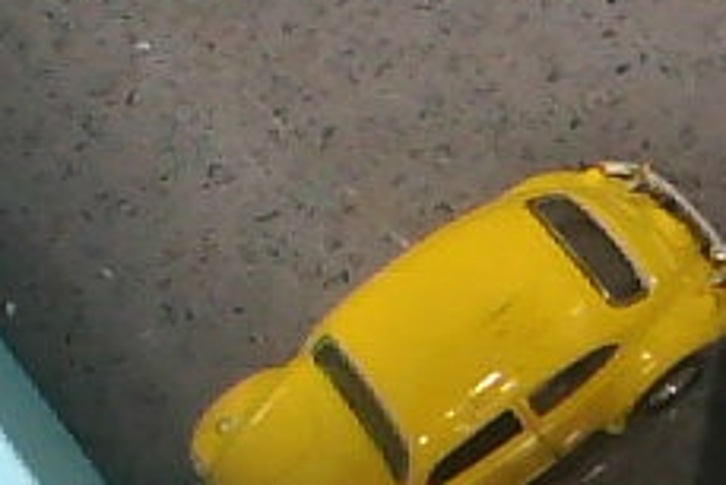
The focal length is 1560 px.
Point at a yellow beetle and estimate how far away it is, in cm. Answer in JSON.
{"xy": [559, 312], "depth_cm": 26.8}
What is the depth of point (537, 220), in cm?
28.0
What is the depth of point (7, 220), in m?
0.346
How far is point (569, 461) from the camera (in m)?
0.291
